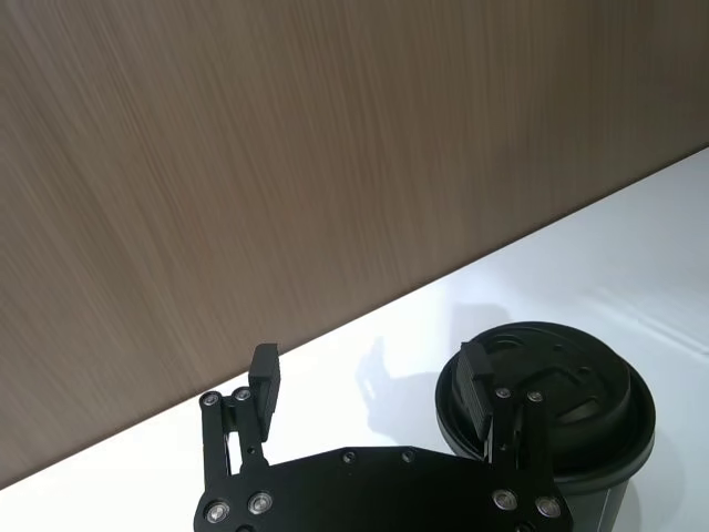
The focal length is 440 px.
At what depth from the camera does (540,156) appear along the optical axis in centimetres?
48.5

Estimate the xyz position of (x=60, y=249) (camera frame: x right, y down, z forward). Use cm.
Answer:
(-21.4, -1.3, 31.5)

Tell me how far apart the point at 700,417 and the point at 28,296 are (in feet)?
1.512

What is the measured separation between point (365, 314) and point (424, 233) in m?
0.104

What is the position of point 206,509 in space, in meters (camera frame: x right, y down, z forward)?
(-0.038, 0.063, 0.113)

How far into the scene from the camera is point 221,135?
33.6cm

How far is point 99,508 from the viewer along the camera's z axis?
0.318m

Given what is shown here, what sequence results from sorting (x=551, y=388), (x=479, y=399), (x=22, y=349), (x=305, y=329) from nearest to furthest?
(x=479, y=399), (x=551, y=388), (x=22, y=349), (x=305, y=329)

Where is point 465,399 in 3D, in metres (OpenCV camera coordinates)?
(0.043, 0.051, 0.168)

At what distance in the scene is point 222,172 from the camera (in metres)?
0.346

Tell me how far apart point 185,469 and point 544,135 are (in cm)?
47.4

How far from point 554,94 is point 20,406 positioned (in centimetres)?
57.4

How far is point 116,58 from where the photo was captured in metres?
0.291

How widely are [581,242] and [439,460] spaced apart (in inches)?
16.67

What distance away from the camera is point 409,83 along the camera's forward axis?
387 mm

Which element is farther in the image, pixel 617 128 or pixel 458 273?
pixel 617 128

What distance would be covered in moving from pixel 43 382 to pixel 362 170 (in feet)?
1.038

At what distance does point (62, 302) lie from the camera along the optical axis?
0.327m

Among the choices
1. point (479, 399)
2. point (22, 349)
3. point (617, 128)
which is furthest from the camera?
point (617, 128)

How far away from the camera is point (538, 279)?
1.415 feet

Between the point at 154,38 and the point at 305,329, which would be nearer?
the point at 154,38

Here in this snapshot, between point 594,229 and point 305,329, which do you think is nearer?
point 305,329

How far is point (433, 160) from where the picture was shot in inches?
16.79
